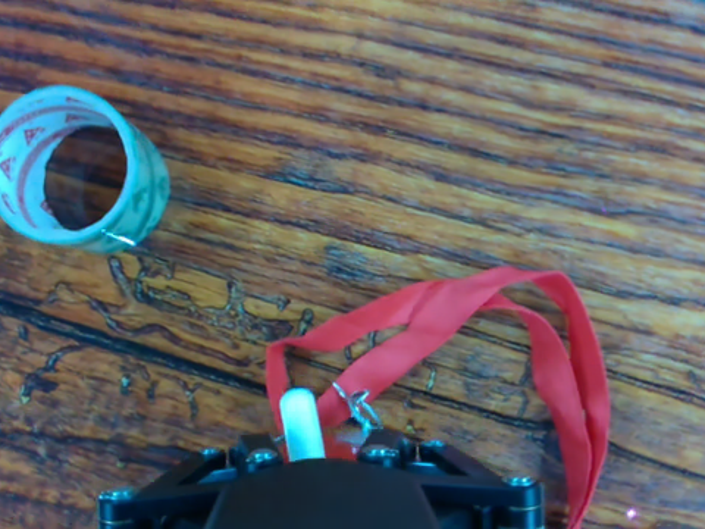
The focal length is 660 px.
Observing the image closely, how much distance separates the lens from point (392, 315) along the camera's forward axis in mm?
411

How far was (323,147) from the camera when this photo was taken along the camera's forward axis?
1.392ft

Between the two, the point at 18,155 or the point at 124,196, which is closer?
the point at 124,196

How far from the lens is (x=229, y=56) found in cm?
42.9

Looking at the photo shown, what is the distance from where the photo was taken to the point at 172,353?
416mm

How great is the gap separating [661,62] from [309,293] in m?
0.263

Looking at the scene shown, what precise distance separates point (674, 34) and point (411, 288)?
230mm

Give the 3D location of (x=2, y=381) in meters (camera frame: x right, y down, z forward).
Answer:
(-0.224, 0.075, 0.415)

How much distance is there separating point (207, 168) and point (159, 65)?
0.075 meters

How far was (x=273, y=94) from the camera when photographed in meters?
0.427

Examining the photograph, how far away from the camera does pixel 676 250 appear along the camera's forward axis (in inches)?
16.42

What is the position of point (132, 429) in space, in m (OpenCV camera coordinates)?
(-0.138, 0.104, 0.412)

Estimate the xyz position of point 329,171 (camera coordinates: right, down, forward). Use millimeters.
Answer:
(-15, -59, 423)

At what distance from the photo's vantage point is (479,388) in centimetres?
41.2

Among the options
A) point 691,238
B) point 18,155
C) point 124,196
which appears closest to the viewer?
point 124,196

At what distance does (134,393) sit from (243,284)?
97 mm

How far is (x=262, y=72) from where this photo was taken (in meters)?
0.428

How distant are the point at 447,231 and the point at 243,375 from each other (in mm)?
157

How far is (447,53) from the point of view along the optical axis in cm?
42.7

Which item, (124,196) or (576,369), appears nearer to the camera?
(124,196)

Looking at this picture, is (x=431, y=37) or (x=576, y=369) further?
(x=431, y=37)

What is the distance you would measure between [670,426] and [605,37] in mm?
243

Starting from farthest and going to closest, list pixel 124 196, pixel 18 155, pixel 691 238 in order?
pixel 691 238 > pixel 18 155 > pixel 124 196
